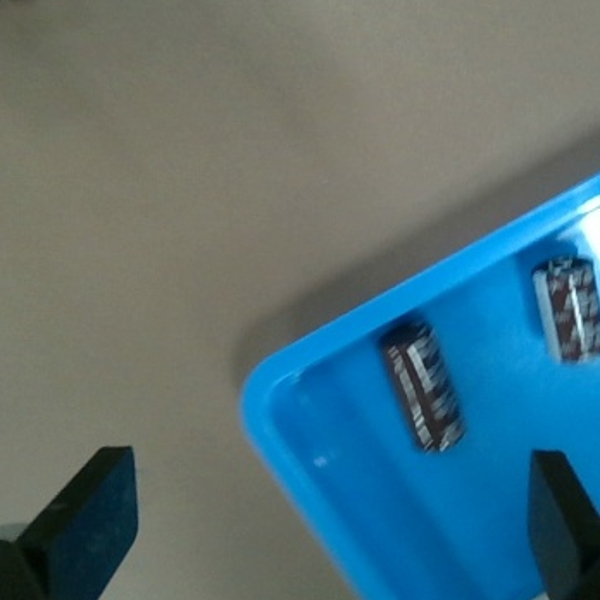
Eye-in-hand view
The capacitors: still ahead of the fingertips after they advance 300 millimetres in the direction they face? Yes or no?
no
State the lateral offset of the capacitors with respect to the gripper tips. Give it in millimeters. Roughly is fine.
34 millimetres right or so.
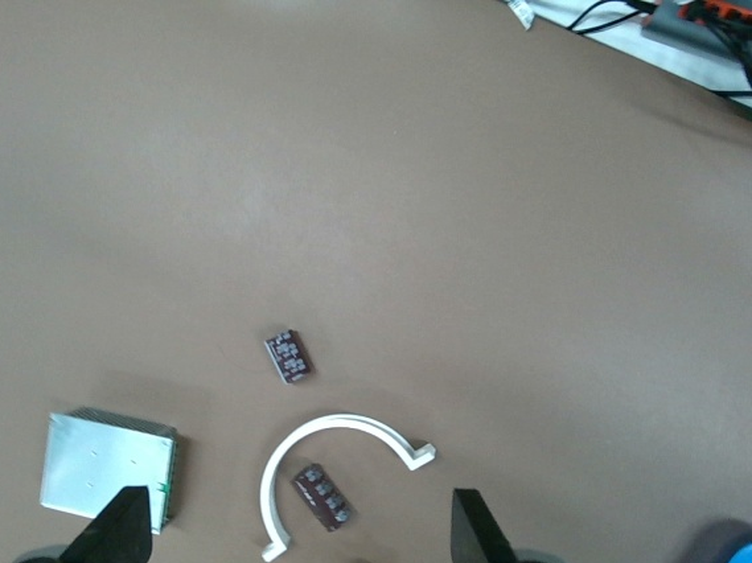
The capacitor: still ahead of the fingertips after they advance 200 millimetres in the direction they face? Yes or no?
yes
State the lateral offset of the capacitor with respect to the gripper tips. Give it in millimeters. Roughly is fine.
31 millimetres left or so.
